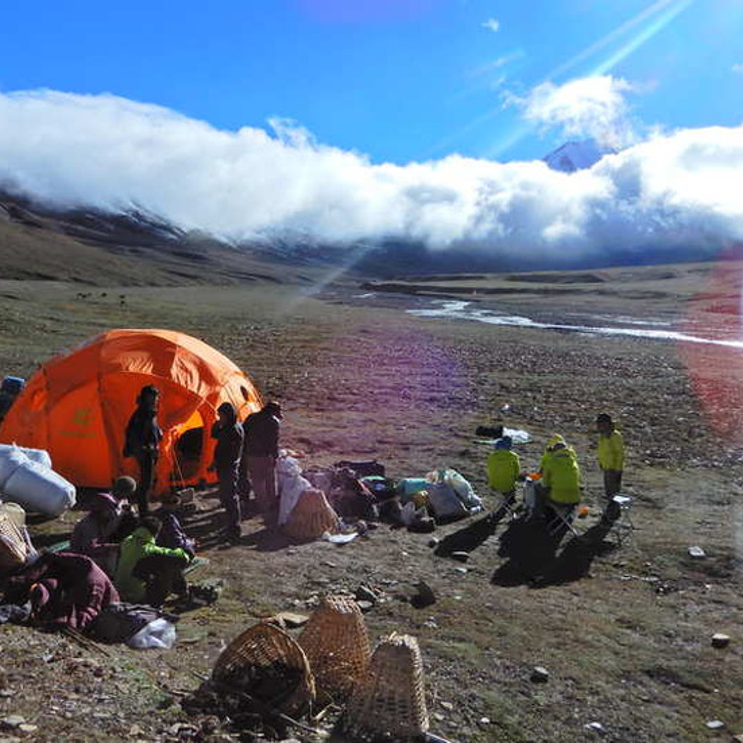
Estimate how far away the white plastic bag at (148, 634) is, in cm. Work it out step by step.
Edges: (127, 640), (176, 637)
True size ≈ 36.6 cm
Size in pixels = sqrt((176 - 127)^2 + (640 - 637)^2) = 49 px
Focal length ≈ 760 px
Depth = focal length * true size / size in pixels = 760 * 36.6 / 49 = 567.7 cm
